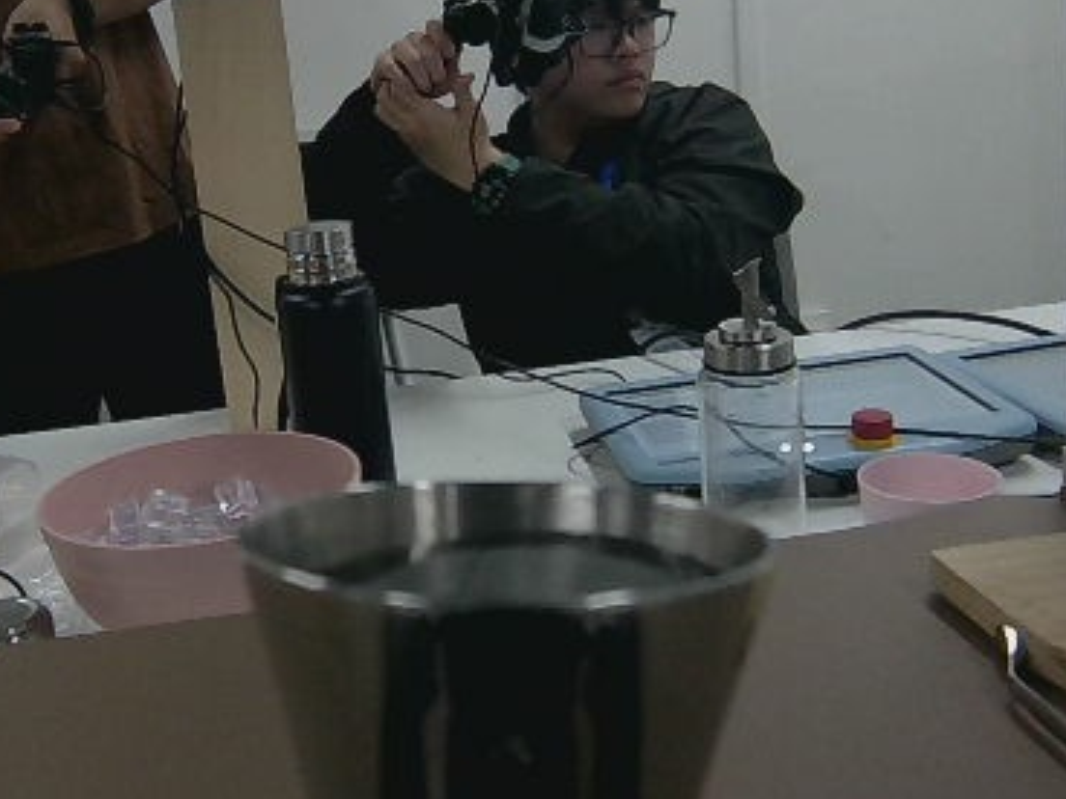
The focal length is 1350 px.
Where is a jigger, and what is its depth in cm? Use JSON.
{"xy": [505, 658], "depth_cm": 15.6}
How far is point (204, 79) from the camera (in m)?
1.185
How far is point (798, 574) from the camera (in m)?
0.608
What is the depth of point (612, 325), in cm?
148.5
